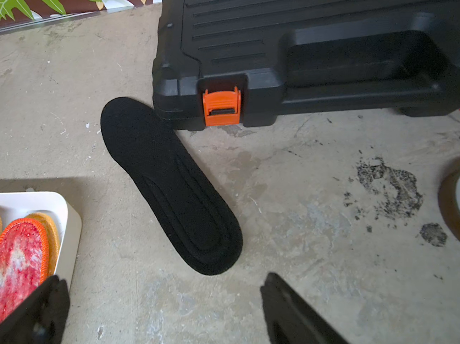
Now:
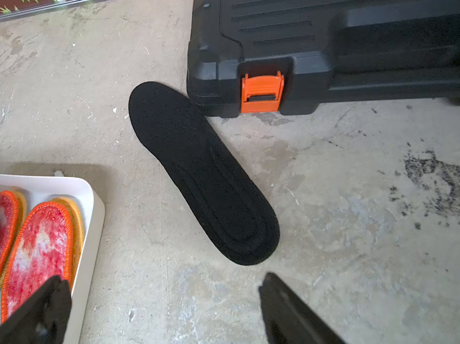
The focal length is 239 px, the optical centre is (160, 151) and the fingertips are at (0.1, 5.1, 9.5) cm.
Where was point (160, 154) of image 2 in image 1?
[130, 167]
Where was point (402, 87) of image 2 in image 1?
[348, 99]
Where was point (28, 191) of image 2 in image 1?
[3, 208]
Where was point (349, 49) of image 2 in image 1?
[300, 65]
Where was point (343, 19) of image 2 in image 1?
[292, 38]
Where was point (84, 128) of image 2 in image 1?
[57, 144]
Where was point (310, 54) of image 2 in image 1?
[262, 70]
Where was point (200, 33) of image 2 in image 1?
[163, 52]
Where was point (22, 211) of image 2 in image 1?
out of view
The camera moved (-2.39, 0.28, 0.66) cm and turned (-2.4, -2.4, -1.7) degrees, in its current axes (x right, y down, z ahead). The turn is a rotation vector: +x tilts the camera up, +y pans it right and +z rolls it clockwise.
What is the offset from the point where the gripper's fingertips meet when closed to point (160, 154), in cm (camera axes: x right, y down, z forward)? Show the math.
Same point in image 1: (130, 167)
Lens distortion: small
Without the rotation = (130, 167) rotated by (2.4, 2.4, 1.7) degrees = (140, 156)
Shift in x = 140 - 160 = -20 px
Pixels from centre = 140 - 160 = -20 px
Depth = (focal length * move right - pixels from centre * move ahead) / shift = (239 * (-2.39) - (-20) * 0.66) / (-20) = (-571.21 - (-13.2)) / (-20) = -558.01 / (-20) = 27.9 cm
Right of the camera: about 0.0 cm
Down from the camera: about 0.2 cm
Offset = (right, down, depth) - fingertips = (0.0, 0.2, 27.9) - (0.1, 5.1, 9.5) = (-0.1, -4.9, 18.4) cm
Between the fingers? no
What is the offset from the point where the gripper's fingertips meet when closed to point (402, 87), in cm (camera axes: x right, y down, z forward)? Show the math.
Same point in image 1: (348, 99)
Lens distortion: small
Without the rotation = (348, 99) rotated by (2.4, 2.4, 1.7) degrees = (368, 92)
Shift in x = 368 - 402 = -34 px
Pixels from centre = 368 - 160 = 208 px
Depth = (focal length * move right - pixels from centre * move ahead) / shift = (239 * (-2.39) - 208 * 0.66) / (-34) = (-571.21 - 137.28) / (-34) = -708.49 / (-34) = 20.8 cm
Right of the camera: about 21.1 cm
Down from the camera: about -5.2 cm
Offset = (right, down, depth) - fingertips = (21.1, -5.2, 20.8) - (0.1, 5.1, 9.5) = (21.0, -10.3, 11.3) cm
Between the fingers? no
